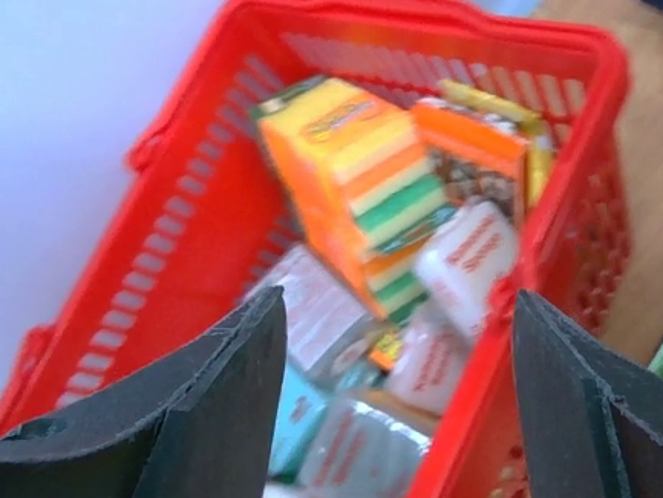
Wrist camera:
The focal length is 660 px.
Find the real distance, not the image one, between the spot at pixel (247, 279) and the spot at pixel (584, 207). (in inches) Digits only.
12.2

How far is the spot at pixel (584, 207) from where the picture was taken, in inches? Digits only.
14.3

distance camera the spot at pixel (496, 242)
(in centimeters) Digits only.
42.6

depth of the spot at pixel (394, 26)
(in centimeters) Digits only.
40.8

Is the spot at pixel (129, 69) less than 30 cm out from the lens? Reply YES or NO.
NO

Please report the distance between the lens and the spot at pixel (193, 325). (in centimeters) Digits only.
55.8

